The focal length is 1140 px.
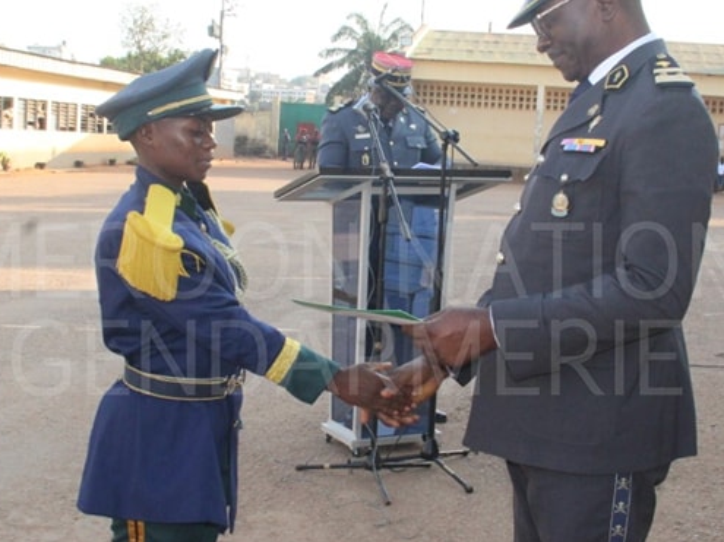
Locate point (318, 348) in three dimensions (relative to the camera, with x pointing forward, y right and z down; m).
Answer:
(8.56, -0.33, 0.58)

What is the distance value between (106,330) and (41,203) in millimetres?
20337

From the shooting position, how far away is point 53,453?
5858mm

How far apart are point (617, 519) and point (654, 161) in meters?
0.78

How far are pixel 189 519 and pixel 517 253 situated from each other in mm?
1044

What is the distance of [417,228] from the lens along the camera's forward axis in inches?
225

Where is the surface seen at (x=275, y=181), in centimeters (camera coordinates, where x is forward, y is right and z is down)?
(3272, -247, -254)

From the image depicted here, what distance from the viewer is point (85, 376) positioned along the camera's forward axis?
762cm

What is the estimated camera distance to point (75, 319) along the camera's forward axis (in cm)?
965

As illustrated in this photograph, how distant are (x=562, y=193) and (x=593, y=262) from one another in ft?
0.56

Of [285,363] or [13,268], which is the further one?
[13,268]

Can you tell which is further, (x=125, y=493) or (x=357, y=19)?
(x=357, y=19)

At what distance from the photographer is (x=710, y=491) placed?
5425 millimetres

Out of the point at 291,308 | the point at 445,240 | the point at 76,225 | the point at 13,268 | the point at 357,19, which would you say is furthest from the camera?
the point at 357,19

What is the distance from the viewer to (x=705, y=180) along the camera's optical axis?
2.39 meters

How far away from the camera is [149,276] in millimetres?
2766

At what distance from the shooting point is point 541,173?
2632 mm

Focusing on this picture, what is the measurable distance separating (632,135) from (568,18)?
337 mm

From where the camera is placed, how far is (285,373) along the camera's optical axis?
292 cm

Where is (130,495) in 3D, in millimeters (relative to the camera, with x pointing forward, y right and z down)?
(2844, -579, 564)

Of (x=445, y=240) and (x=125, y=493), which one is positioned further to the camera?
(x=445, y=240)

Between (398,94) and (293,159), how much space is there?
41249mm

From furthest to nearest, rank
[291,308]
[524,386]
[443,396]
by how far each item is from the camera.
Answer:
[291,308], [443,396], [524,386]
